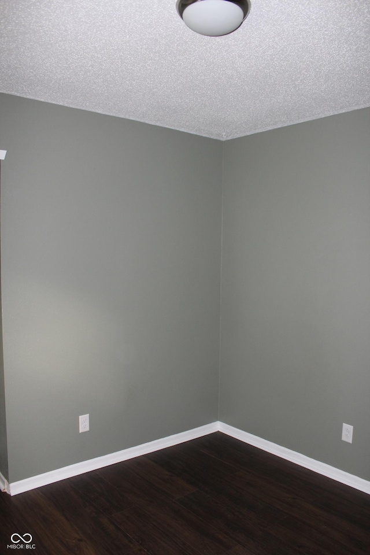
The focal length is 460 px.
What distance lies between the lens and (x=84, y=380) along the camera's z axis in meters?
3.10

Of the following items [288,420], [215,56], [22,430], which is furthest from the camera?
[288,420]

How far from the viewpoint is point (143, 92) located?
269 cm

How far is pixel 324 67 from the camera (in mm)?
2270

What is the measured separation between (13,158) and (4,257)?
60 centimetres

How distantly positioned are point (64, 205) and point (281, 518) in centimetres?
230

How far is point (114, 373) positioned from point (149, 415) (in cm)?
48

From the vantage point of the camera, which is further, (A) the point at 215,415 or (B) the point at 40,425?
(A) the point at 215,415

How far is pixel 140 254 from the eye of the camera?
132 inches

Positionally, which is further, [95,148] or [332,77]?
[95,148]

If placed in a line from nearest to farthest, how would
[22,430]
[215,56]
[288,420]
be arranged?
1. [215,56]
2. [22,430]
3. [288,420]

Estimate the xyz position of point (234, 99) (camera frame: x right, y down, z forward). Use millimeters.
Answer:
(301, -1087, 2791)

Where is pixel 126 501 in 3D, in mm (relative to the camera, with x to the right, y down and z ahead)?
(-348, 1341, 2740)

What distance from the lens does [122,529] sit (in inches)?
97.1

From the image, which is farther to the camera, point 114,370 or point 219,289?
point 219,289

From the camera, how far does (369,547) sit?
2.34 metres

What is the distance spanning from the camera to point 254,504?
2.73 metres

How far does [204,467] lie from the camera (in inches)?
127

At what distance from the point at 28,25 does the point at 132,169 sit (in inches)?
57.4

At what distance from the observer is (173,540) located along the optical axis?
2385mm

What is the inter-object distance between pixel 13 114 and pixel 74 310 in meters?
1.27

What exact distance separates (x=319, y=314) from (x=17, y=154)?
7.25ft

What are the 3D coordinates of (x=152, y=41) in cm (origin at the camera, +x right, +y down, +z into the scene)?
(-14, -103, 200)
